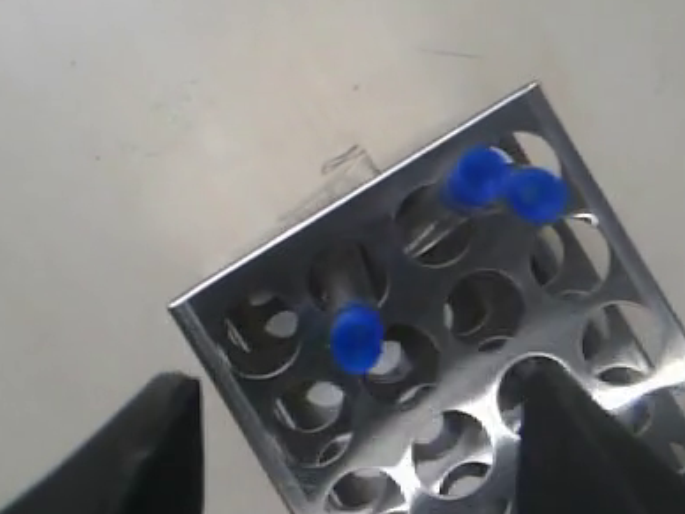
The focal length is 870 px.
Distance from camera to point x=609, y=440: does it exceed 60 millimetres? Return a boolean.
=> True
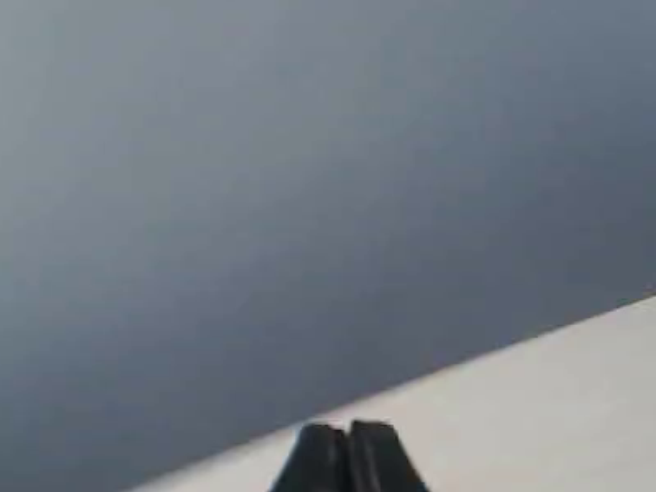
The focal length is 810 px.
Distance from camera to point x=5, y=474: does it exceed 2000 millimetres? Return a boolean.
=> False
